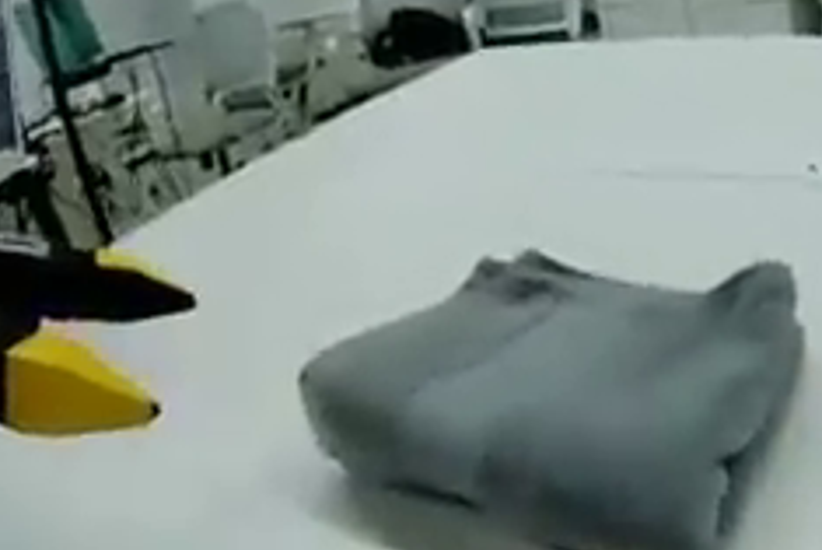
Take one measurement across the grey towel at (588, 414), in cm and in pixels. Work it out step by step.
Real size ≈ 19.5 cm
Opposite edges: (304, 402), (769, 422)
Size in the image = √((769 - 304)² + (422 - 402)²) = 465 px
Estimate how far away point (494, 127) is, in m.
0.820
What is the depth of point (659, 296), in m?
0.373
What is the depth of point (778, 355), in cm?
30.3
